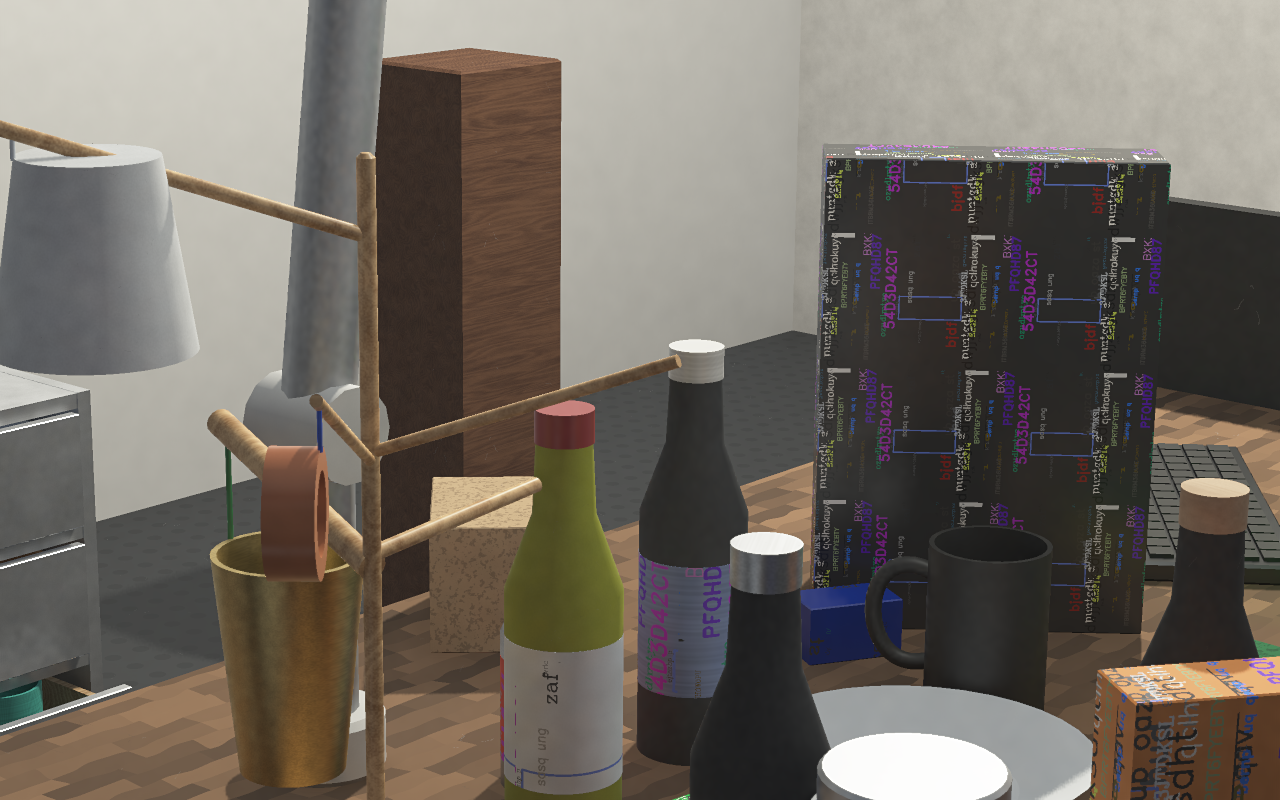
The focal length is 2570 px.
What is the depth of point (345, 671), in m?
1.209
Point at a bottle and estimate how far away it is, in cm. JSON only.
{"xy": [686, 559], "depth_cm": 138.9}
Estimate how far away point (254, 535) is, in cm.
123.4
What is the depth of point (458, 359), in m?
3.355
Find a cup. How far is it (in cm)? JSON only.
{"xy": [287, 664], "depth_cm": 118.9}
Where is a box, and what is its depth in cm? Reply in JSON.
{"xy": [844, 624], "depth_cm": 157.3}
